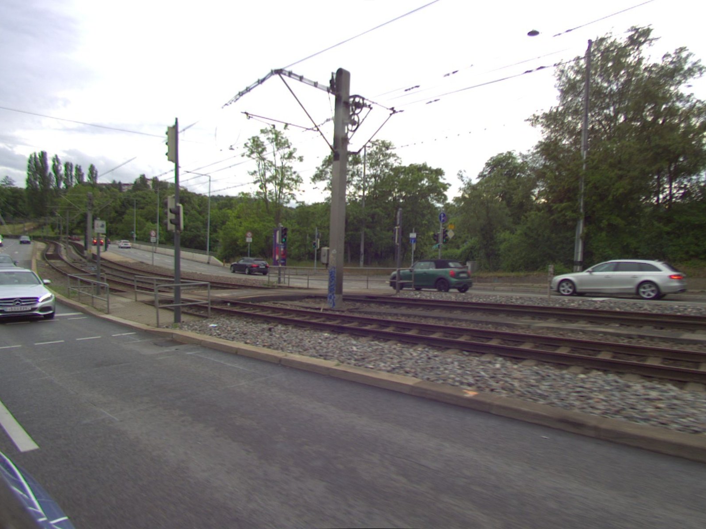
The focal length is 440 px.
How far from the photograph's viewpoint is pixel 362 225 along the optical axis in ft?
151

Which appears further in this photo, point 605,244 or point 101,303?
point 605,244

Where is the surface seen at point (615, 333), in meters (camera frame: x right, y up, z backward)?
(4.82, -1.23, -7.86)

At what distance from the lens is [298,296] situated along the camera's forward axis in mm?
16882

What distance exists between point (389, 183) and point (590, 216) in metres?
28.1

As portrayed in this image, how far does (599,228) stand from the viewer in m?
22.4

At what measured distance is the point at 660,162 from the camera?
18936 millimetres

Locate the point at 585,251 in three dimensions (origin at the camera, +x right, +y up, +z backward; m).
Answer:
(11.97, 0.64, -22.14)

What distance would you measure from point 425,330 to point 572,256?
54.9 feet

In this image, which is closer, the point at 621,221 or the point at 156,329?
the point at 156,329

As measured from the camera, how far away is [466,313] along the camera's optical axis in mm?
11632

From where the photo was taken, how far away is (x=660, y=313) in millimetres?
10485

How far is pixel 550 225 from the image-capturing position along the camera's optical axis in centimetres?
2409

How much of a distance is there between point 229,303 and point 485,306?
9065 millimetres

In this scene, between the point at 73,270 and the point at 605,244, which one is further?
the point at 73,270

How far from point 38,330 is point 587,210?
2268 cm

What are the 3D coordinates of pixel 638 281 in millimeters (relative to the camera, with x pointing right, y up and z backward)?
(10205, -576, -15314)

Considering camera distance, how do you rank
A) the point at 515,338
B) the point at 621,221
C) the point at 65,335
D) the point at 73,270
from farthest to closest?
the point at 73,270, the point at 621,221, the point at 65,335, the point at 515,338

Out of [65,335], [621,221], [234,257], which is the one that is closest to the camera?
[65,335]

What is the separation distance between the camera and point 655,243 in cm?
1981

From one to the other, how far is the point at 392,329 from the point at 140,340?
5687 mm

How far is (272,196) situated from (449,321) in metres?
43.8

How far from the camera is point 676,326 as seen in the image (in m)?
8.33
